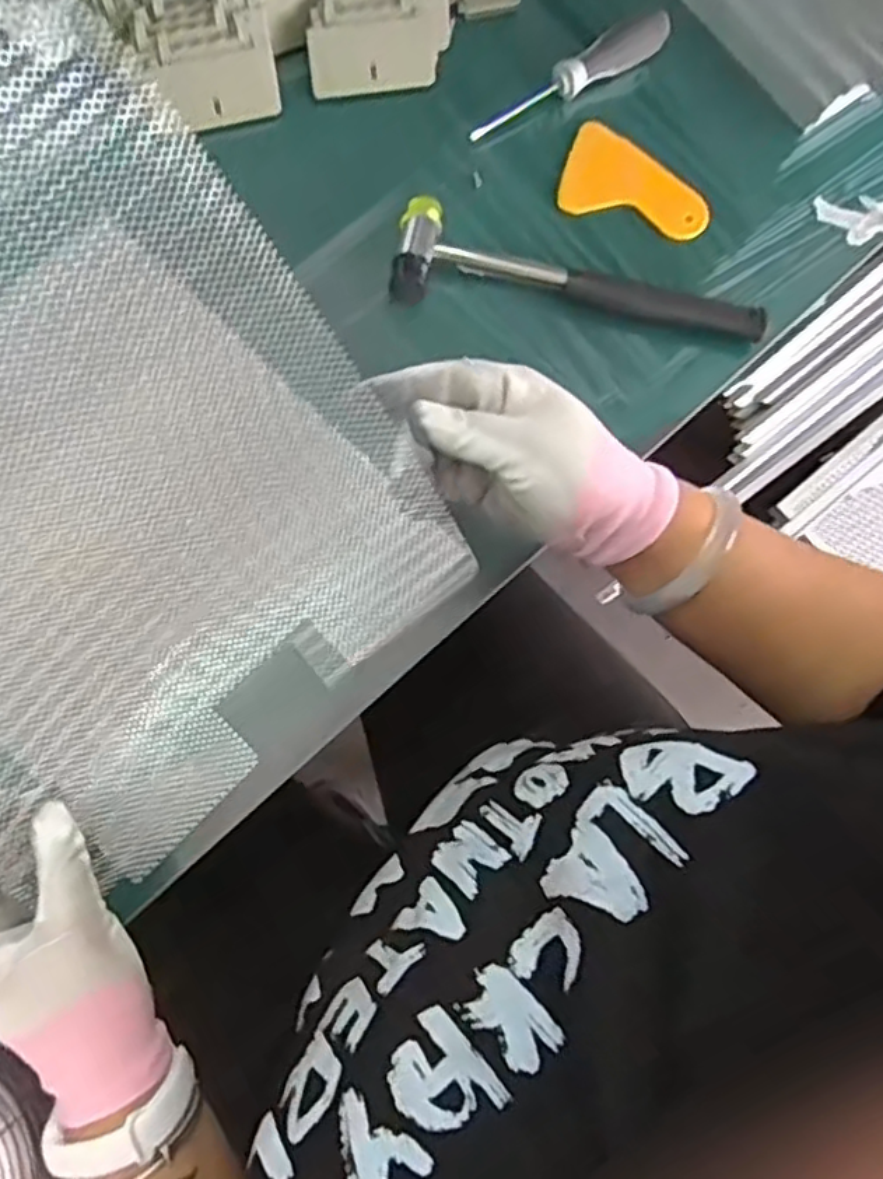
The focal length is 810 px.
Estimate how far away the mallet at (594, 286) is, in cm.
52.6
